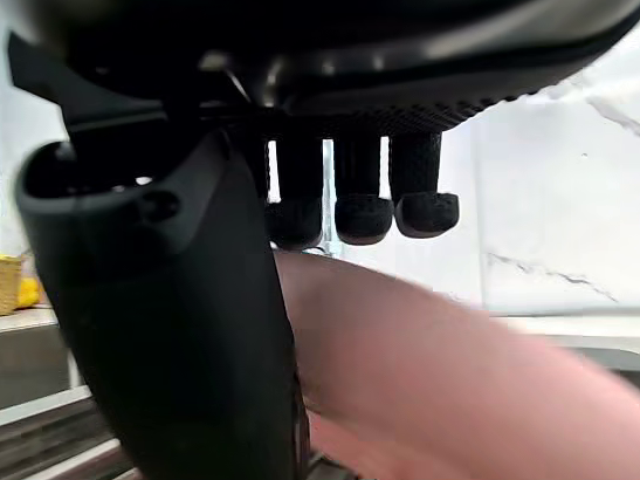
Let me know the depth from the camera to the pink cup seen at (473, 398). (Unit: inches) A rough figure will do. 4 inches
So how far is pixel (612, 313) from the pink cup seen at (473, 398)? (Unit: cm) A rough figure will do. 29 centimetres
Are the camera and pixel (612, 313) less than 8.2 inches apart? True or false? False
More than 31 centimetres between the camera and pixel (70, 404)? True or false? False
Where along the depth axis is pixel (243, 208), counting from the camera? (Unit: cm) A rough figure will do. 6 centimetres
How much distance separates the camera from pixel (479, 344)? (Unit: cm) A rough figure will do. 9 centimetres
